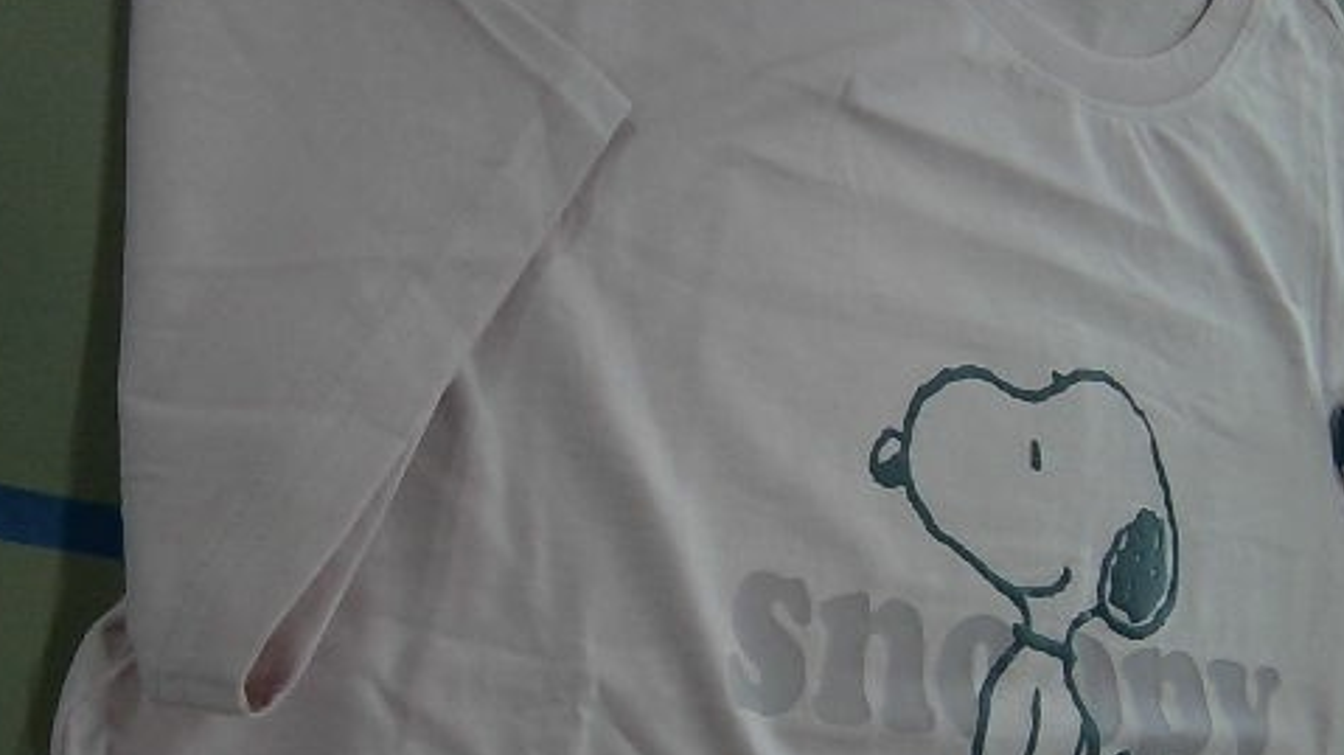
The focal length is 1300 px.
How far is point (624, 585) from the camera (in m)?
0.306
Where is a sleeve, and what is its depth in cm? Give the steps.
Position in the image: (360, 133)
Opposite edges: (127, 243), (531, 254)
Size in the image = sqrt((531 - 127)^2 + (254 - 243)^2) = 404 px
Actual size: about 8.7 cm
Distance from the camera = focal length * actual size / size in the image = 1300 * 8.7 / 404 = 28.0 cm
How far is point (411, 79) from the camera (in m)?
0.295
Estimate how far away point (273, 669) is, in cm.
25.6
